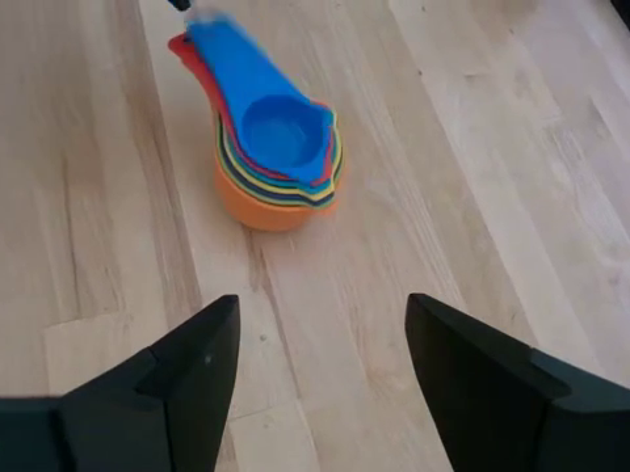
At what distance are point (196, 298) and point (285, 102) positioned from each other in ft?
0.438

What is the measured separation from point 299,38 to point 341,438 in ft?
1.045

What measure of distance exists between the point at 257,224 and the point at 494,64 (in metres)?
0.308

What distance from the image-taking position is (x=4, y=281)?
0.775 ft

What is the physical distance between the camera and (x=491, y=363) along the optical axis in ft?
0.234

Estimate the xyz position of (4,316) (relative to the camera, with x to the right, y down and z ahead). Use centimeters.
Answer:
(-18.0, 4.7, 23.0)

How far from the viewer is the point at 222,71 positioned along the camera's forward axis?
0.810ft

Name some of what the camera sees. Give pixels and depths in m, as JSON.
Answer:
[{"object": "blue cup", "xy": [285, 129], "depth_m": 0.253}]

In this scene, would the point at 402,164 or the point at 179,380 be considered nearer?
the point at 179,380

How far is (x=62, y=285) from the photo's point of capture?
24.5cm

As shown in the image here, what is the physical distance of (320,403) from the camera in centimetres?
26.5

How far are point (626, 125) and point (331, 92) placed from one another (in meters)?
0.315

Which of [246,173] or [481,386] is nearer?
[481,386]

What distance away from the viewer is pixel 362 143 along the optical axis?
349 millimetres

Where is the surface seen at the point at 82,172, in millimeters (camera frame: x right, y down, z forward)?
(-157, -43, 273)

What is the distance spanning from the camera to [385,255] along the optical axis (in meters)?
0.317

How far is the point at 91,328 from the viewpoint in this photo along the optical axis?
0.241m

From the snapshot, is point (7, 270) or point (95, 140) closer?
point (7, 270)
